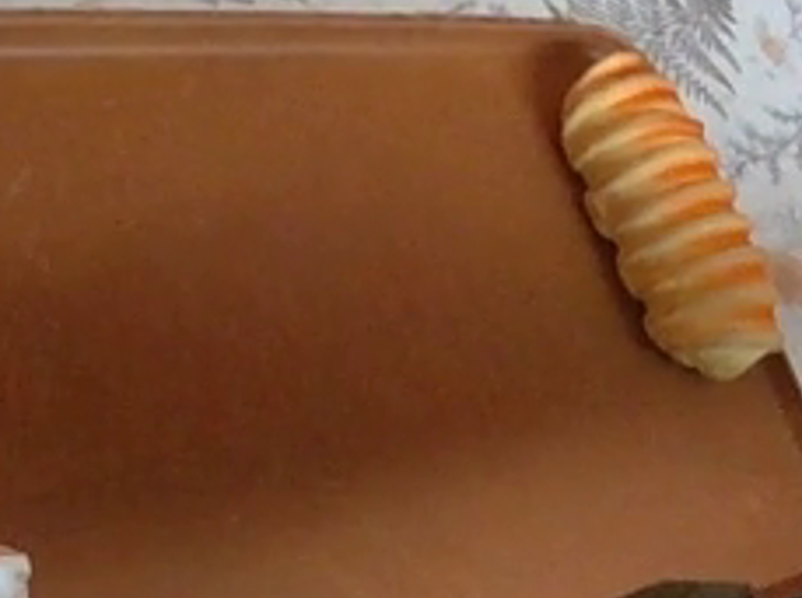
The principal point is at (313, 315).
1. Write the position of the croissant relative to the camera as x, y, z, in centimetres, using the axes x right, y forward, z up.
[14.0, 56.0, 4.8]
